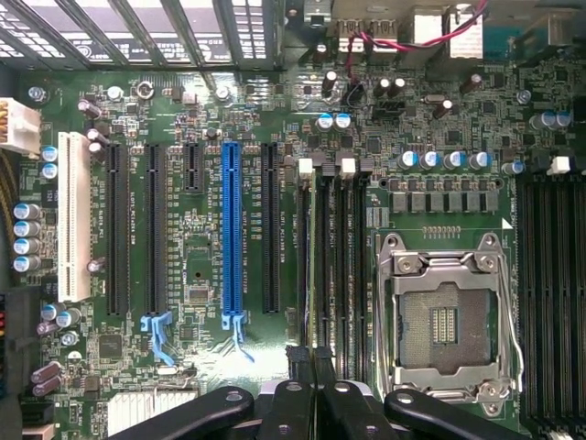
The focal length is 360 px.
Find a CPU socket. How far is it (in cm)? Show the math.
Location: (446, 338)
Opposite edges: (374, 324), (514, 324)
Apparent span = 514 - 374 = 140 px
Real span ≈ 7.9 cm
Distance from the camera = focal length · real span / apparent span = 360 · 7.9 / 140 = 20.3 cm
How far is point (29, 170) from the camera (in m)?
0.193
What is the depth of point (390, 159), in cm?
20.3
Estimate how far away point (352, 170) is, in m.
0.182
